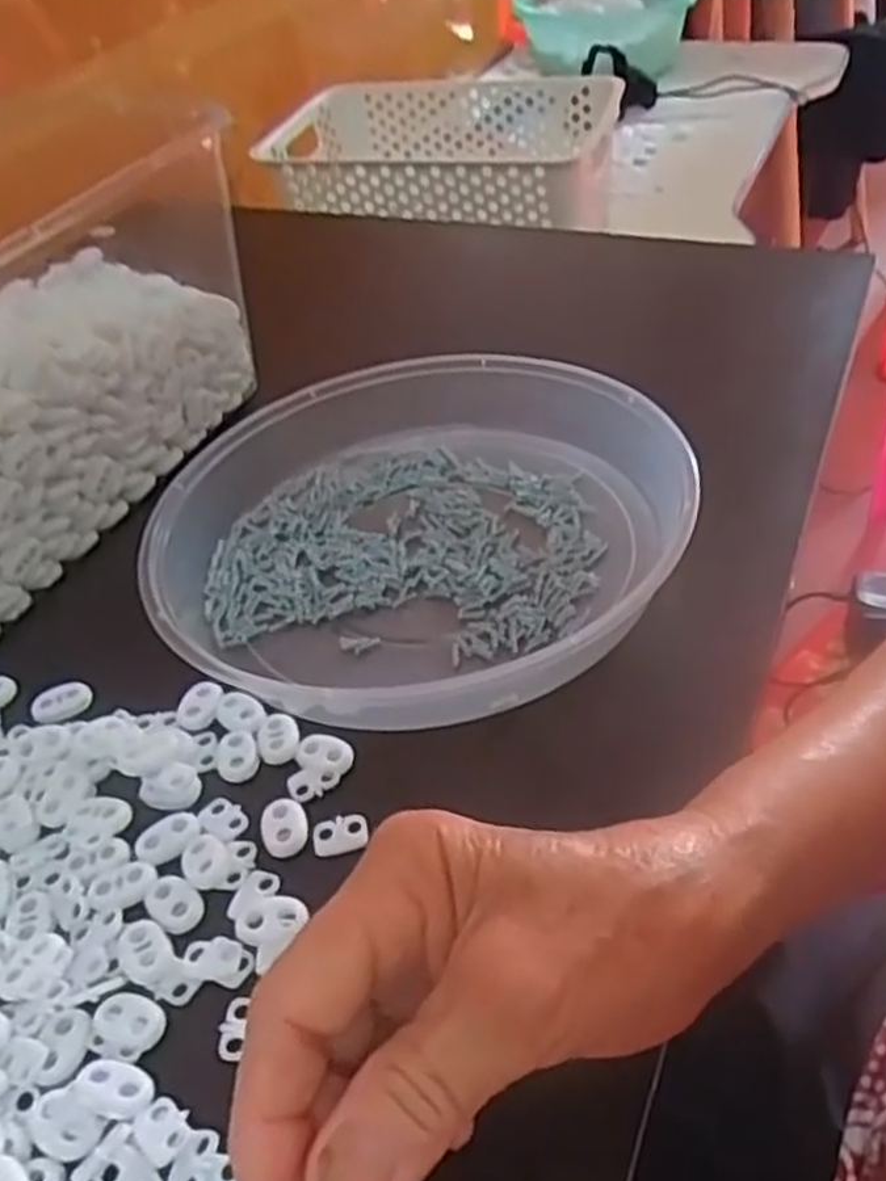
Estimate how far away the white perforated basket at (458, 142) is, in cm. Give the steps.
Opposite edges: (253, 147), (609, 157)
Actual size ≈ 33.2 cm
Apparent size = √((609 − 253)² + (157 − 147)²) = 356 px
Focal length ≈ 940 px
Depth = focal length × actual size ÷ apparent size = 940 × 33.2 ÷ 356 = 87.7 cm
